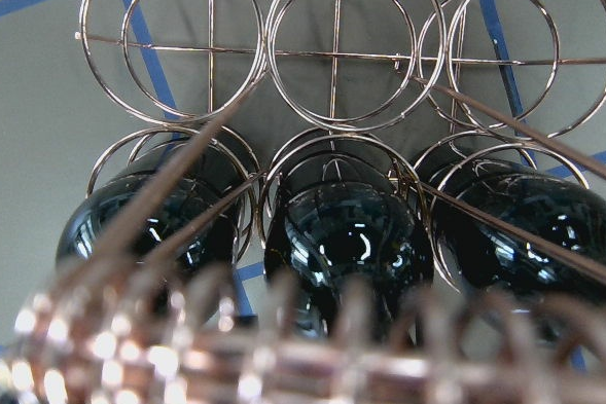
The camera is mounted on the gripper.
What planar nudge makes the fingers point straight at the bottles at (345, 237) (mm)? Digits only. Positive means right and up.
(5, 27)
Operator question: is the handle at (279, 361) on the right of the gripper? Yes or no?
No
